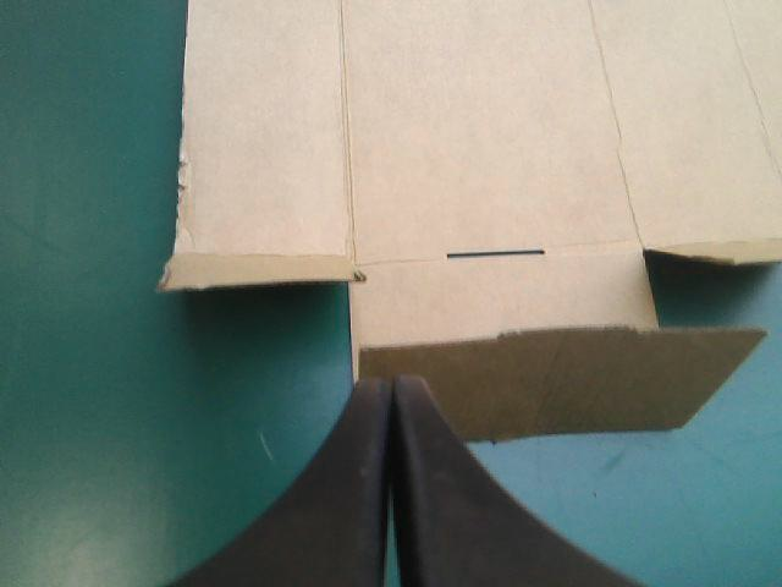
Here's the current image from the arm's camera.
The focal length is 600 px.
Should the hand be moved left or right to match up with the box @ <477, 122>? The answer is right.
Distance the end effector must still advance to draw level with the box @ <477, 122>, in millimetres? Still 298 mm.
